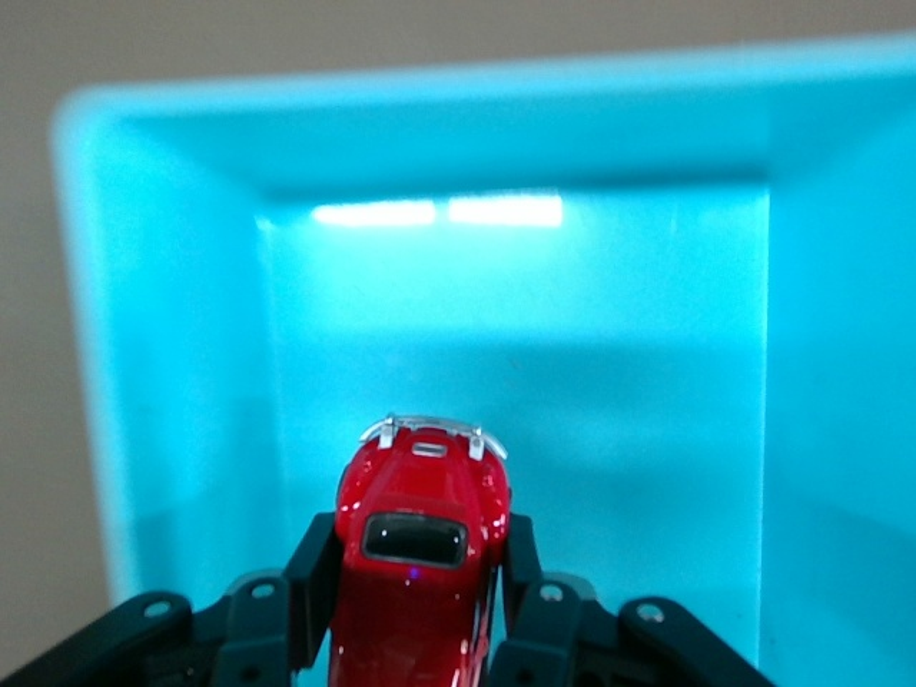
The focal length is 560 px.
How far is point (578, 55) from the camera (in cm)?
22.9
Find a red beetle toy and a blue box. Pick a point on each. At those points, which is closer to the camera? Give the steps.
Red beetle toy: pixel (418, 550), depth ≈ 12.8 cm
Blue box: pixel (172, 372), depth ≈ 18.0 cm
Depths: 12.8 < 18.0
Closer: red beetle toy
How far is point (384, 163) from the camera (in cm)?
19.4
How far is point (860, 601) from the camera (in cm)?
19.0
